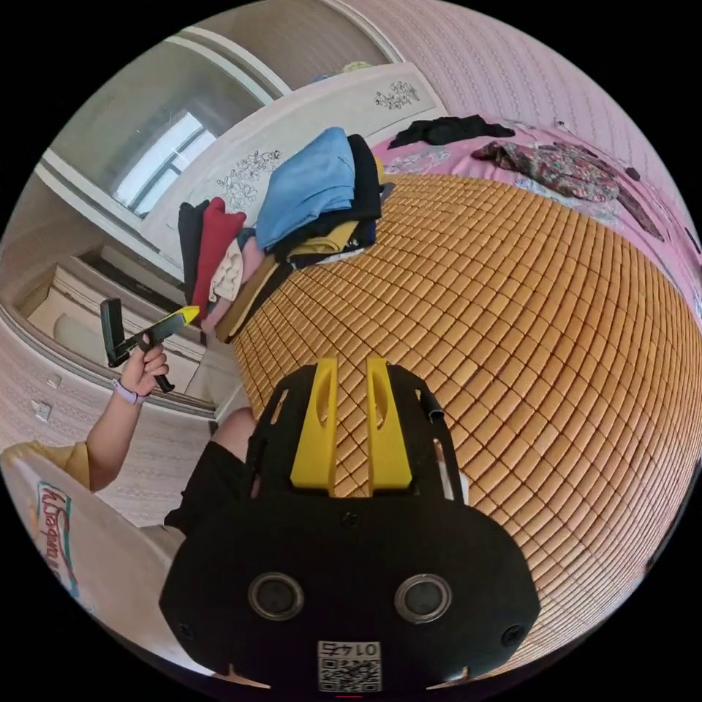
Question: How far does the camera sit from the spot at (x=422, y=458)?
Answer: roughly 6.3 cm

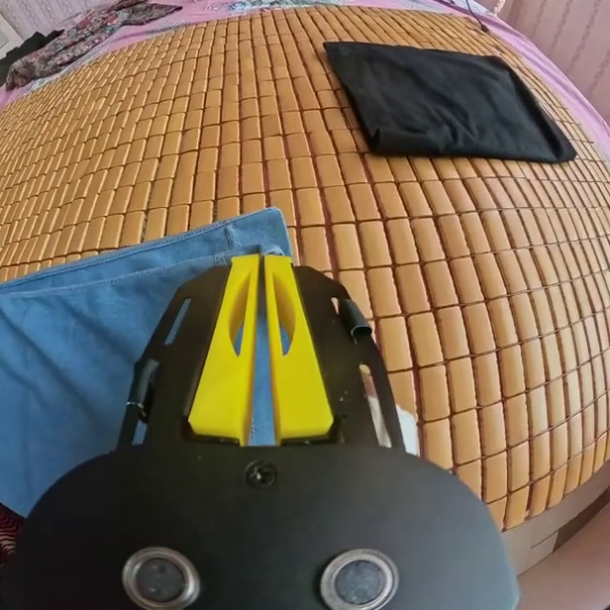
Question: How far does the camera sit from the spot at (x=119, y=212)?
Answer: roughly 22.5 cm

